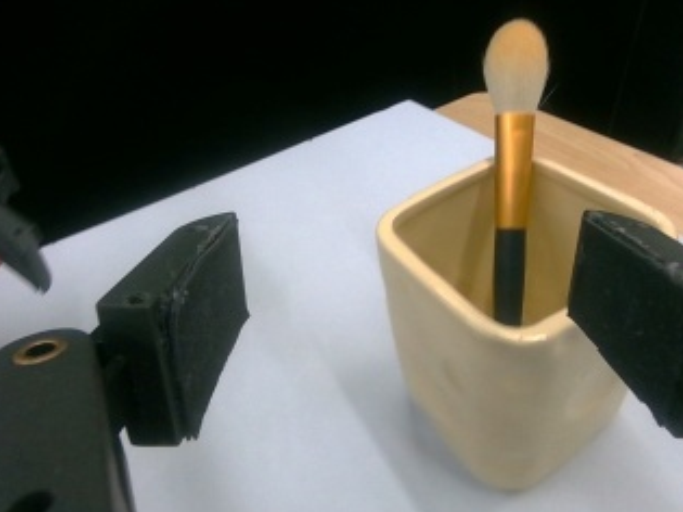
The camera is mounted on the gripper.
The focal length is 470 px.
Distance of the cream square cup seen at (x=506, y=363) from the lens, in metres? Approx. 0.135m
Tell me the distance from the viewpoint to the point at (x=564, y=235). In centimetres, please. Approx. 19.4cm
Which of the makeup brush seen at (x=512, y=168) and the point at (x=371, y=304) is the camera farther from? The point at (x=371, y=304)
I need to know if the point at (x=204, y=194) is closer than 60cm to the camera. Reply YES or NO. YES
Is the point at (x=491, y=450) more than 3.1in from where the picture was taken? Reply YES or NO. YES
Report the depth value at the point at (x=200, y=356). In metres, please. Approx. 0.083m
